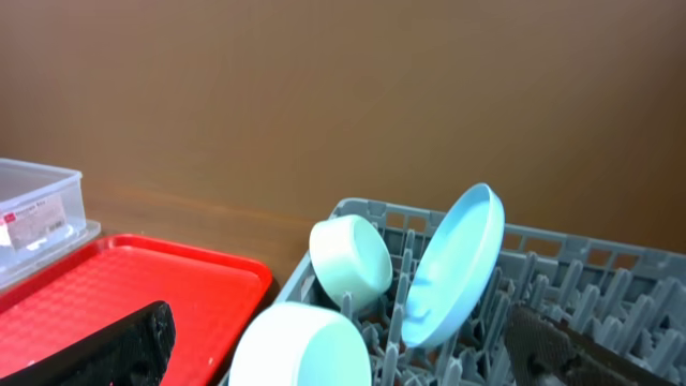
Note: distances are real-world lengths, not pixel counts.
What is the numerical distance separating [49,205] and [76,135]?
318 mm

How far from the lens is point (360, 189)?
639 millimetres

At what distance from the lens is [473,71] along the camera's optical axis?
20.80 inches

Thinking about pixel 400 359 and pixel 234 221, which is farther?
pixel 234 221

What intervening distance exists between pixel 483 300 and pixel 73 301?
53.0 cm

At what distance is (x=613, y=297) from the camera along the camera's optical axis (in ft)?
1.459

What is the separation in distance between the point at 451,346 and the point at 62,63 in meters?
0.855

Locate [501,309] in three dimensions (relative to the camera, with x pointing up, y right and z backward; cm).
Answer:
(-13.2, 18.2, -38.9)

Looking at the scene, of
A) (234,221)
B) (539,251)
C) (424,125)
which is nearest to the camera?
(539,251)

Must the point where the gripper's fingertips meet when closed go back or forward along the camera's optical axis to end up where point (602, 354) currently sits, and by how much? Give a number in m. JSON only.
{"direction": "back", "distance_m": 0.029}

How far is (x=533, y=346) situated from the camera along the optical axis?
82 millimetres

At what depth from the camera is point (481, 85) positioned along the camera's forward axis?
532 mm

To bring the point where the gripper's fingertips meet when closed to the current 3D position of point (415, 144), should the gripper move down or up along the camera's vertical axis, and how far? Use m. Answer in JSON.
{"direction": "up", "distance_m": 0.115}

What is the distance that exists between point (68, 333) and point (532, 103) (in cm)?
68.2

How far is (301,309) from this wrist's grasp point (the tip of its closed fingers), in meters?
0.188

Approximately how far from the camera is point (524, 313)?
0.286ft

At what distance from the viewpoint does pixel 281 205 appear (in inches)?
27.14

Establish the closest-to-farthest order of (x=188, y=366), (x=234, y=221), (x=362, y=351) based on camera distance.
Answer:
(x=362, y=351) → (x=188, y=366) → (x=234, y=221)

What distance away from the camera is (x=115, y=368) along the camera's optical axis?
0.232ft

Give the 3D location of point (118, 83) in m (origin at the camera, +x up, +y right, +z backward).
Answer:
(0.213, -0.434, -0.676)

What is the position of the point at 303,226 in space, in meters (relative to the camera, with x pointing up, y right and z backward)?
(-0.066, -0.068, -0.662)

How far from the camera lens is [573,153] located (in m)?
0.538

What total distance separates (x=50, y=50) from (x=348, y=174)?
64.3cm

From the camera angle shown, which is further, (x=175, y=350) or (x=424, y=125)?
(x=424, y=125)

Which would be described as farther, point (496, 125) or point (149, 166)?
point (149, 166)

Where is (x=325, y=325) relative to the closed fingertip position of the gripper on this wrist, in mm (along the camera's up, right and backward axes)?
(-63, -10, -159)

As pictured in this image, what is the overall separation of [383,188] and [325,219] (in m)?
0.131
